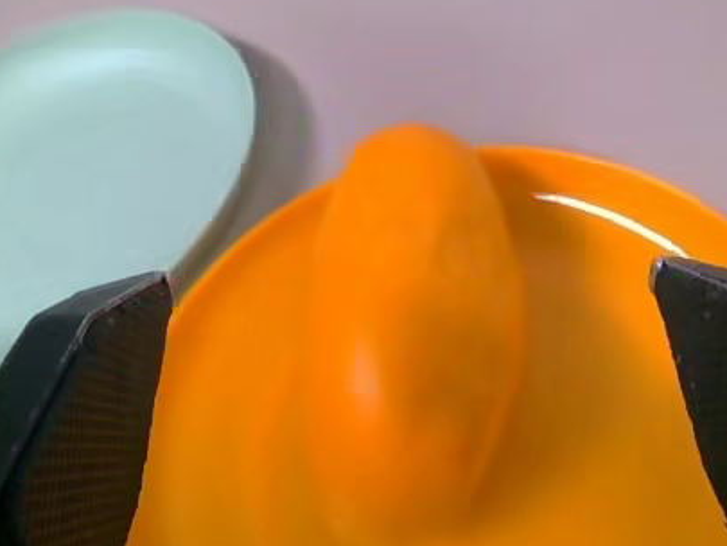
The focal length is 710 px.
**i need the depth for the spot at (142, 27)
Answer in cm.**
32.3 centimetres

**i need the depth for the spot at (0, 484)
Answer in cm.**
5.7 centimetres

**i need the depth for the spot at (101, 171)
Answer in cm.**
30.1 centimetres

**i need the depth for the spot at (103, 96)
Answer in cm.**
32.7 centimetres

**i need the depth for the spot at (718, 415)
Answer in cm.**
8.7 centimetres

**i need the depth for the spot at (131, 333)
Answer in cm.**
8.4 centimetres

